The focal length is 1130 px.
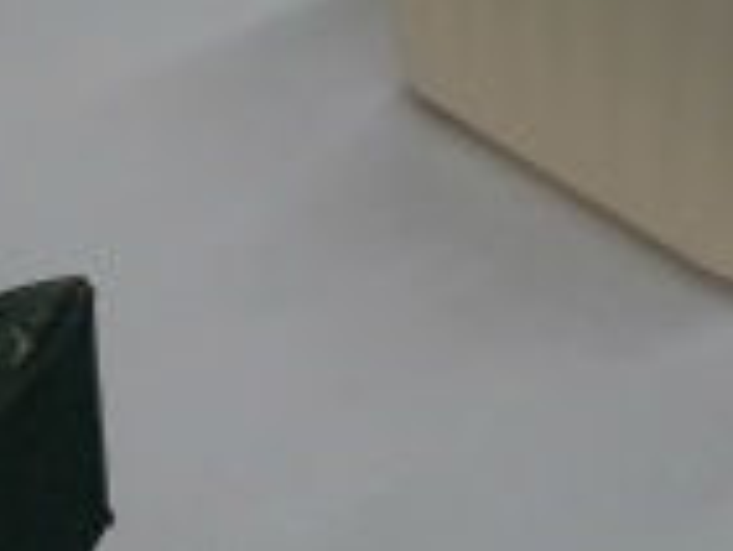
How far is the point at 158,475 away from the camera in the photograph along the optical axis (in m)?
0.22

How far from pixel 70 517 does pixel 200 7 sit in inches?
10.73

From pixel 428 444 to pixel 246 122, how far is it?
0.384ft

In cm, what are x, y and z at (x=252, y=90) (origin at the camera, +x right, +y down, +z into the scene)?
(-3.1, -5.0, 31.0)

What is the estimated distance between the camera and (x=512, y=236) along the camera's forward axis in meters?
0.26

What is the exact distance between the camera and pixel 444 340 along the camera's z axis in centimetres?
23.8

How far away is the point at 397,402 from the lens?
227 mm

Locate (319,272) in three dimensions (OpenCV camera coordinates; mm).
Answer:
(-10, 0, 256)

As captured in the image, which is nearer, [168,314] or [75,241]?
[168,314]

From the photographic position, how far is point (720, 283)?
24.2 cm

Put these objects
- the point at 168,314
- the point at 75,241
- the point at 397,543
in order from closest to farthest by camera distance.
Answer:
the point at 397,543 < the point at 168,314 < the point at 75,241

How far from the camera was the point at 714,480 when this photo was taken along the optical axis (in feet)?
0.68

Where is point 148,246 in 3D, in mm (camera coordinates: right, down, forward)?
(-51, -7, 268)

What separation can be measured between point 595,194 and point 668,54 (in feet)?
0.17

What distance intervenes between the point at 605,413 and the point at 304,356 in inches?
2.50

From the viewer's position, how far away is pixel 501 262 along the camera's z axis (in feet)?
0.83

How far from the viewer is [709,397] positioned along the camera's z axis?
221 mm

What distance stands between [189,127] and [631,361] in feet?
0.45

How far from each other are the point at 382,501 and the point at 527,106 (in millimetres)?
98

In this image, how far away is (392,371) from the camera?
233 millimetres

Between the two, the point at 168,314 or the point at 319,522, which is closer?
the point at 319,522

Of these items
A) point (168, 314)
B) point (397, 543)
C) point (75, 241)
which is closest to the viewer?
point (397, 543)
